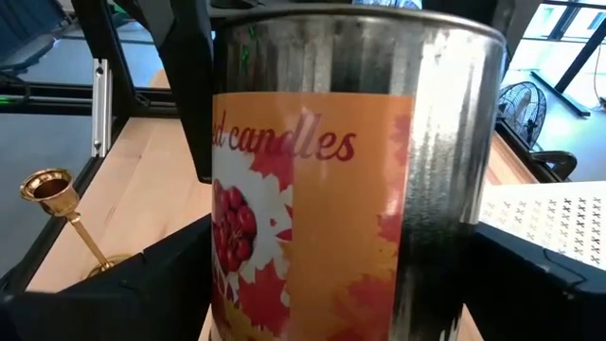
* **lens-to-surface at (246, 109) distance:** 2.5 inches
* **lens-to-surface at (533, 182) distance:** 20.8 inches
* **lens-to-surface at (490, 206) distance:** 10.3 inches
* **lens-to-surface at (413, 210) distance:** 2.4 inches
* **lens-to-surface at (25, 67) distance:** 88.0 inches
* **lens-to-surface at (468, 217) distance:** 2.7 inches
